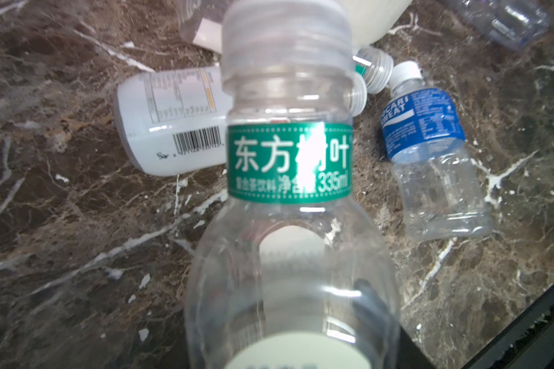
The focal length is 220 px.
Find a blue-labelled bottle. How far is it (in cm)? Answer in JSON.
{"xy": [446, 210], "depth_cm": 16.9}
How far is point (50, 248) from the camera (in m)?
0.154
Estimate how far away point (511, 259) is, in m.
0.237
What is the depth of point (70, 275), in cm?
15.2
